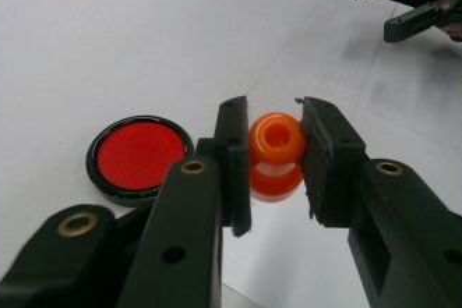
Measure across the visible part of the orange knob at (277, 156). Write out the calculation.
Physical size ≈ 3.2 cm
Edge pixels: (277, 113), (277, 201)
Apparent size = 201 - 113 = 88 px
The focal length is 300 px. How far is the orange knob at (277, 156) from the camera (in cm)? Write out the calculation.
Depth = focal length × physical size / apparent size = 300 × 3.2 / 88 = 10.9 cm
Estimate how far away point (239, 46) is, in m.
0.31
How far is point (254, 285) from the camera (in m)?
0.17
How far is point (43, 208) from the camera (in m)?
0.18
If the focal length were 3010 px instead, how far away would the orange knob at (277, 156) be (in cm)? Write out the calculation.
Depth = focal length × physical size / apparent size = 3010 × 3.2 / 88 = 109.5 cm
